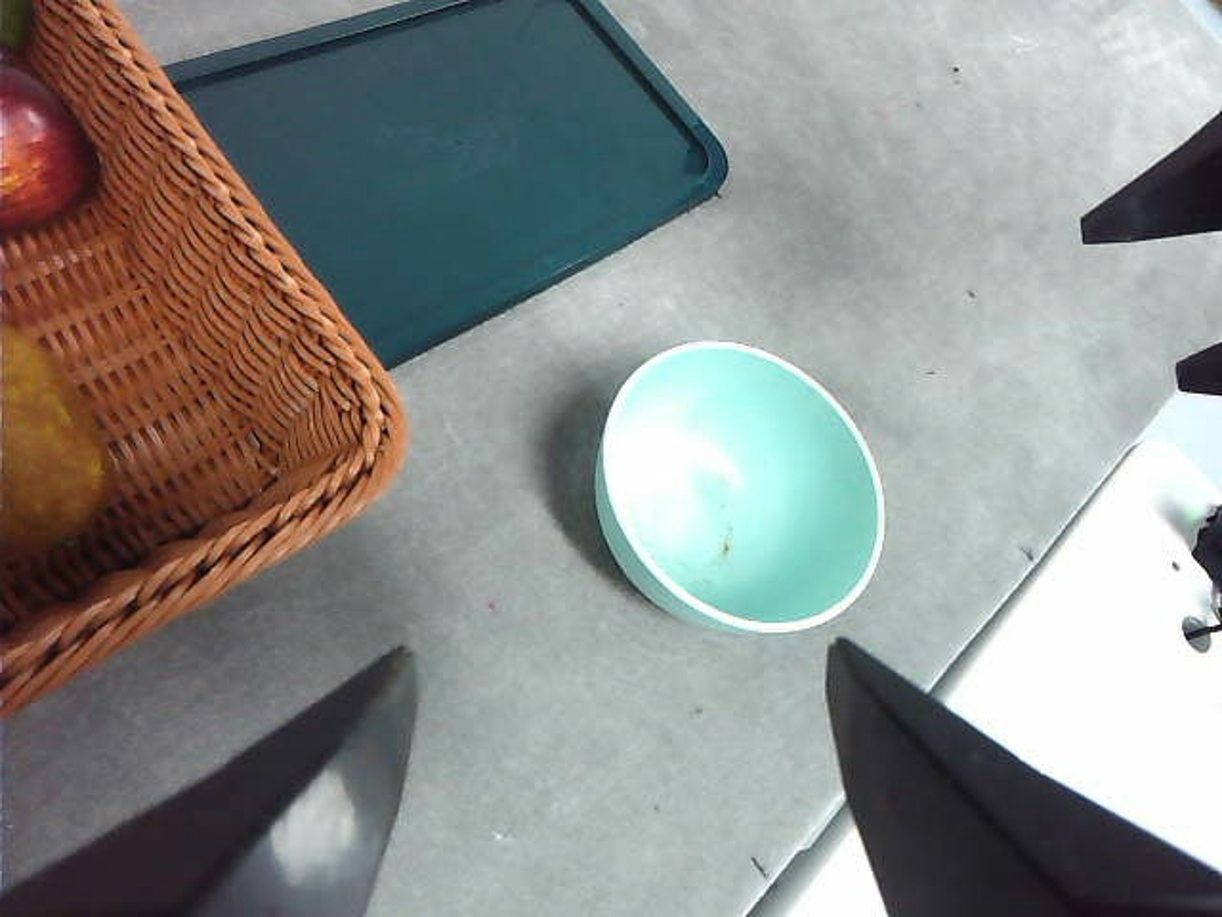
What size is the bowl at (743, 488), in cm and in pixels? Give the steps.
Actual size ≈ 11.6 cm
Edges: (739, 344), (739, 631)
Size in the image = 631 - 344 = 287 px
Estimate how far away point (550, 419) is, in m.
0.38
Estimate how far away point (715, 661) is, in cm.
36.0
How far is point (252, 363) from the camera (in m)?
0.31
